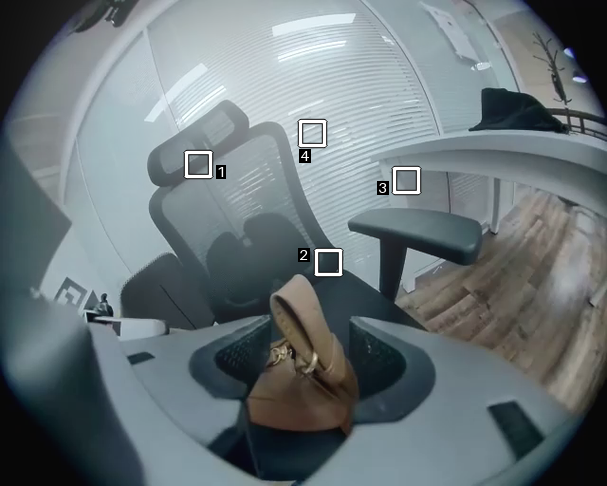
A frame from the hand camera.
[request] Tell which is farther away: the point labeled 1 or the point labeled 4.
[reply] the point labeled 4
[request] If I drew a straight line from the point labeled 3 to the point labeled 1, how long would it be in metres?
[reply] 0.742 meters
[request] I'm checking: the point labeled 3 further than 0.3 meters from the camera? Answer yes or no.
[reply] yes
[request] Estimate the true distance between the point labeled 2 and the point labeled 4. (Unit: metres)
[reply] 0.470 meters
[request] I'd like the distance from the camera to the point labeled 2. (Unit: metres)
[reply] 0.465 meters
